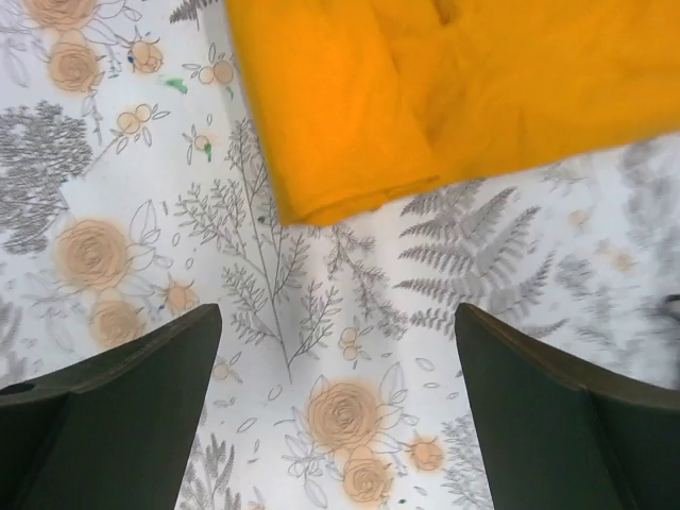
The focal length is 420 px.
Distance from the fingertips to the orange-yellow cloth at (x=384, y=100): 12.8 cm.
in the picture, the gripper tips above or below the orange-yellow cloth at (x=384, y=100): Below.
